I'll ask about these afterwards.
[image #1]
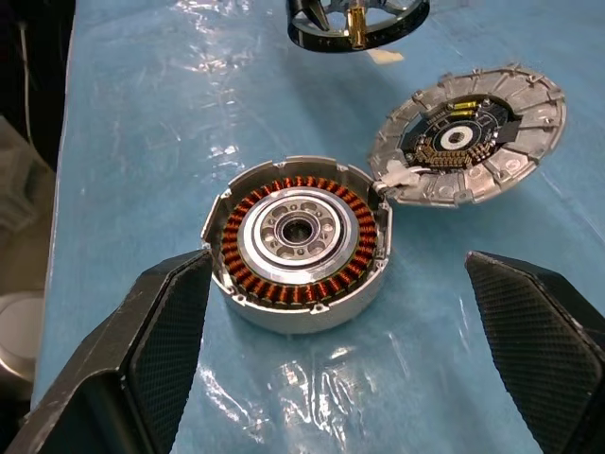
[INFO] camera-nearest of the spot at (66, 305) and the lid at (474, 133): the lid at (474, 133)
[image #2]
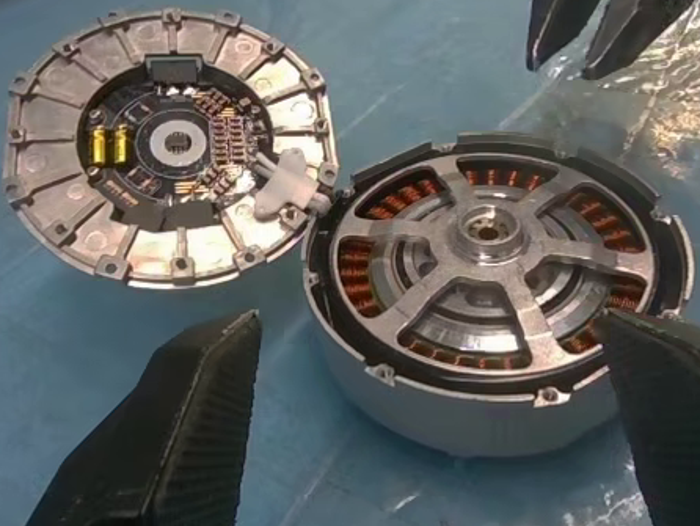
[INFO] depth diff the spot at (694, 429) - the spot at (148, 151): -11 cm
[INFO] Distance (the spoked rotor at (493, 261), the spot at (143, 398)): 10 cm
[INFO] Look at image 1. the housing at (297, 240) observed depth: 19 cm
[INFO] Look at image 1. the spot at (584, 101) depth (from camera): 27 cm
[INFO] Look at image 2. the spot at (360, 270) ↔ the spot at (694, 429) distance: 10 cm
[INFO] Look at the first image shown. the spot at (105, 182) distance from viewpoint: 27 cm
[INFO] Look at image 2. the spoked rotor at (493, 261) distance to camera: 15 cm
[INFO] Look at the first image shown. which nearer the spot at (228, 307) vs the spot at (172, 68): the spot at (228, 307)
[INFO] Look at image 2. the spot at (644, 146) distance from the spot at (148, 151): 19 cm
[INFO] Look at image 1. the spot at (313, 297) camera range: 16 cm
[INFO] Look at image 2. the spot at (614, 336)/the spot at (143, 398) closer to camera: the spot at (143, 398)
